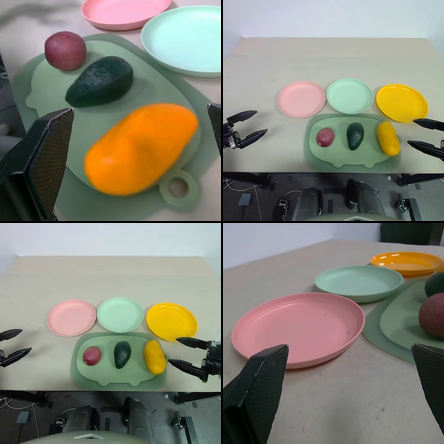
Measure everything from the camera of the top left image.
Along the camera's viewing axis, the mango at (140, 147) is 6.2 in out.
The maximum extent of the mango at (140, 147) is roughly 4.3 in.
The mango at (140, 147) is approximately 2.3 in in width.
